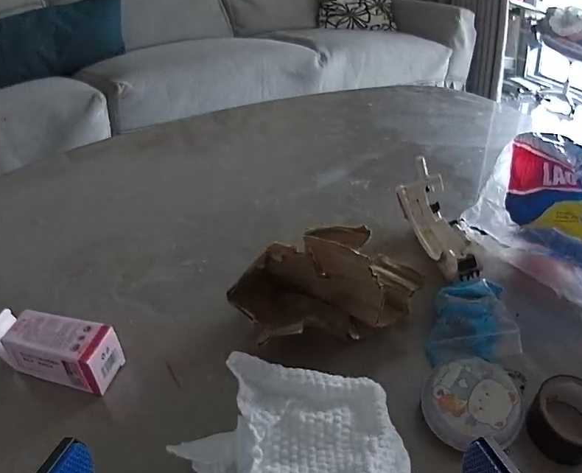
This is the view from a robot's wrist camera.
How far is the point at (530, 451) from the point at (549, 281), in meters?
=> The Euclidean distance from the point at (530, 451) to the point at (549, 281) measures 0.149 m.
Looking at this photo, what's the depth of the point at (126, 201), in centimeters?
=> In this image, the depth of the point at (126, 201) is roughly 41.2 cm.
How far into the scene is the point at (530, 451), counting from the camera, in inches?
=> The point at (530, 451) lies at roughly 7.3 in from the camera.
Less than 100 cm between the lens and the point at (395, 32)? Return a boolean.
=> false
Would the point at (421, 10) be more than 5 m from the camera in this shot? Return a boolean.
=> false
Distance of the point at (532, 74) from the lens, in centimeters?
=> The camera sees the point at (532, 74) at a depth of 343.9 cm.
